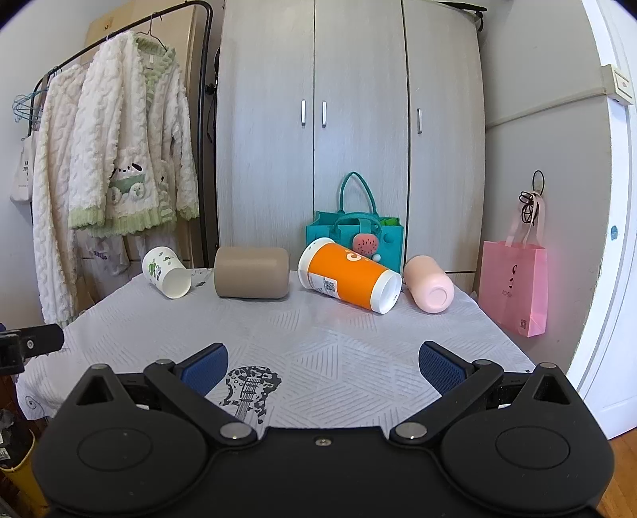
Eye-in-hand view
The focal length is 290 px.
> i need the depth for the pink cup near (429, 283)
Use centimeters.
38.8
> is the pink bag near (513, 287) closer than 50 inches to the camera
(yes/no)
yes
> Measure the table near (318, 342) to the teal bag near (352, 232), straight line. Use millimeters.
595
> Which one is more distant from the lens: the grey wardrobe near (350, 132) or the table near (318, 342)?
grey wardrobe
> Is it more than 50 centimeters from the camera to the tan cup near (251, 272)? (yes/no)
no
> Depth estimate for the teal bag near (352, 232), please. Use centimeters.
87.5
